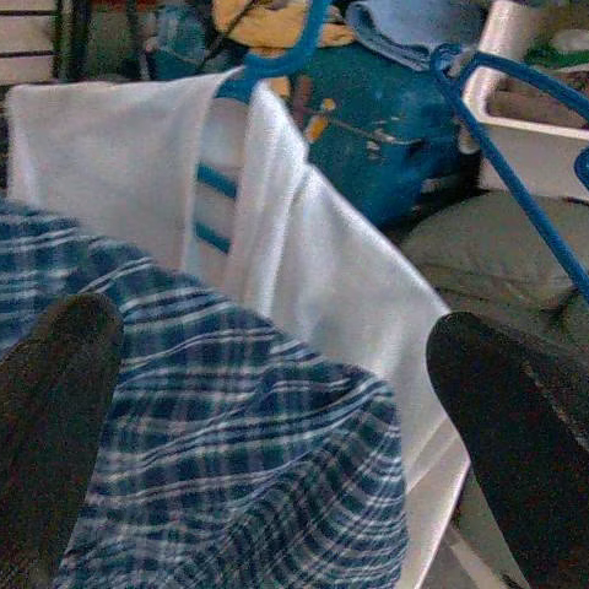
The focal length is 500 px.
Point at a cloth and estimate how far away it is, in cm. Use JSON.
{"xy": [404, 31], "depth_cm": 70.6}
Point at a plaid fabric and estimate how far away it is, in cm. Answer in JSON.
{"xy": [248, 471], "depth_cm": 21.5}
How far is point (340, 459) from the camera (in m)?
0.218
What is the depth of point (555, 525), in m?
0.065
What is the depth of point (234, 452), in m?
0.214
